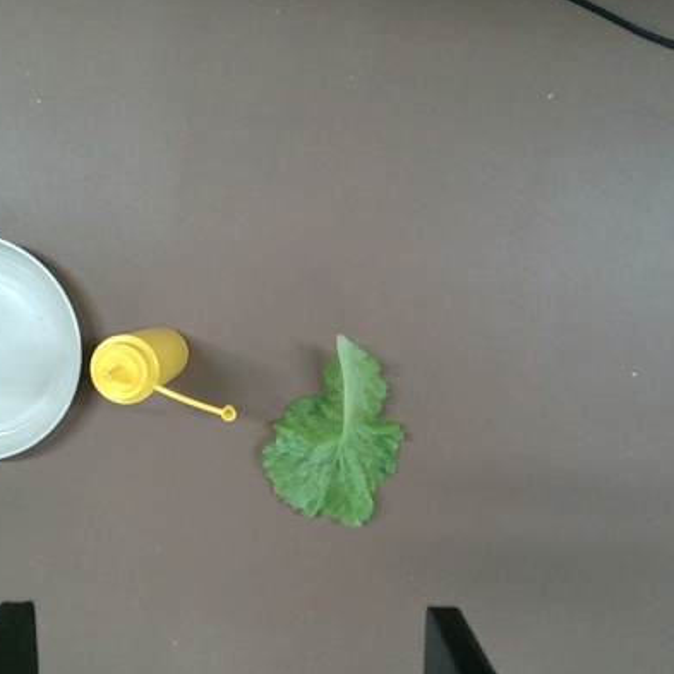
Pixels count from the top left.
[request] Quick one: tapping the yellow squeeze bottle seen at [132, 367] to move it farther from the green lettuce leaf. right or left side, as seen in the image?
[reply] right
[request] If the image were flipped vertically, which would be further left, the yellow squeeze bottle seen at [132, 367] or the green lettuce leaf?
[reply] the yellow squeeze bottle
